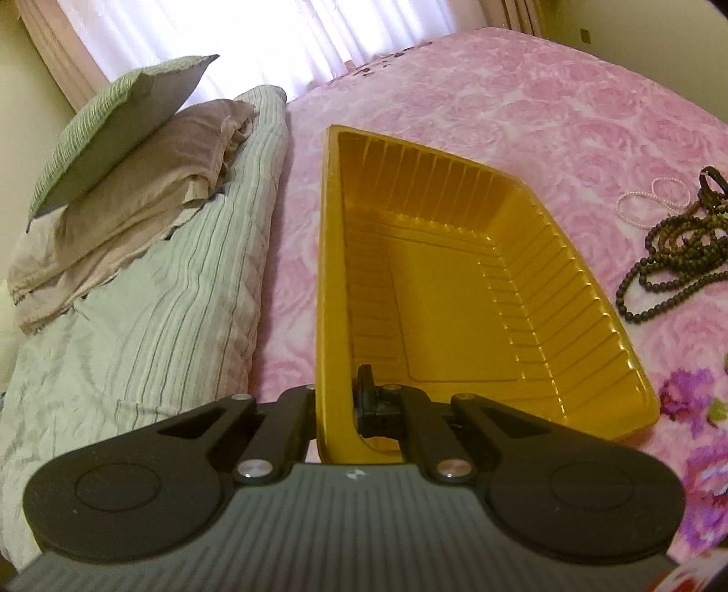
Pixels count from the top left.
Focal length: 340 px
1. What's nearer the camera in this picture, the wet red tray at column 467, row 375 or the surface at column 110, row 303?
Wet red tray not found.
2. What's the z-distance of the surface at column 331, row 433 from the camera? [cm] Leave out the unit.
9.5
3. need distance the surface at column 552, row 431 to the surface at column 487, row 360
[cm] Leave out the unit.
14.6
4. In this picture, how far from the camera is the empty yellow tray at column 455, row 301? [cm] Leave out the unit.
23.6
